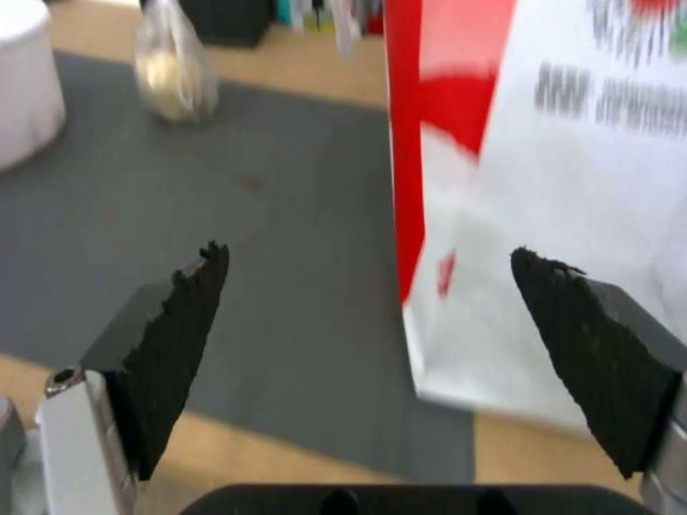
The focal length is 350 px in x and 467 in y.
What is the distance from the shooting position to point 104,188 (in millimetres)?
379

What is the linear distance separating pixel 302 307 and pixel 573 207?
20.2 centimetres

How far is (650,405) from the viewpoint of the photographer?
0.073 m

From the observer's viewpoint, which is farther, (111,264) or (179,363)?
(111,264)

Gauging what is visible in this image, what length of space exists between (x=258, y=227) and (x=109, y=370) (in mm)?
287

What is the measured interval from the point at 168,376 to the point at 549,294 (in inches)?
4.19

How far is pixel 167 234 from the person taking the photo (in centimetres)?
34.1

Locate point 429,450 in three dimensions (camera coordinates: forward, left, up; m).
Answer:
(0.232, -0.058, -0.096)

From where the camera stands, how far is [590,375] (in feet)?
0.292

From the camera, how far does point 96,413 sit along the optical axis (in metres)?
0.065

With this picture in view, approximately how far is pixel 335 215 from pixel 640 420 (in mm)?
307

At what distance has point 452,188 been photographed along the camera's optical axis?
17.9 centimetres

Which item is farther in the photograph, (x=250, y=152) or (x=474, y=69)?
(x=250, y=152)

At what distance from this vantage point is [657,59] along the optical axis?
5.12 inches

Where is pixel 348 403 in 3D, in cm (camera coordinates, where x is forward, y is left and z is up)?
(24.9, -0.4, -7.7)

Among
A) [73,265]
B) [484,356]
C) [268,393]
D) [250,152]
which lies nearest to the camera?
[484,356]

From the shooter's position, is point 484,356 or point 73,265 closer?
point 484,356

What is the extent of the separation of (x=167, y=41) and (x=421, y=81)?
342 millimetres

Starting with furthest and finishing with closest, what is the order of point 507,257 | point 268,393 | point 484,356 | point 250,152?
point 250,152 → point 268,393 → point 484,356 → point 507,257

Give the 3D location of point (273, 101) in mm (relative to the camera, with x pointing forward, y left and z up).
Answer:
(514, 103, 175)

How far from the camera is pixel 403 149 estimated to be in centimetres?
21.1

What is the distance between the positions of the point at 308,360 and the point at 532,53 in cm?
20.4

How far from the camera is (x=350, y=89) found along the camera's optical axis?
21.66 inches
